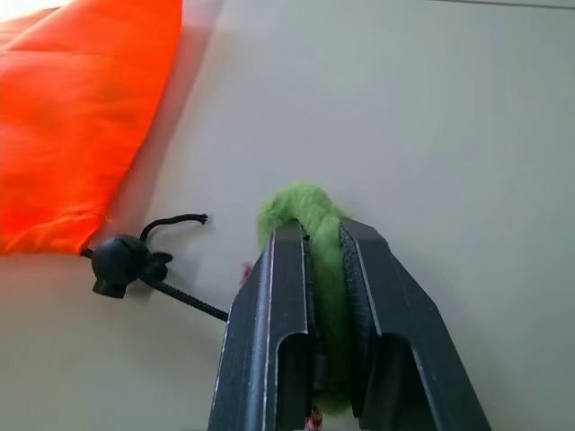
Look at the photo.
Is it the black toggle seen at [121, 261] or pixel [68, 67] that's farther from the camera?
Pixel [68, 67]
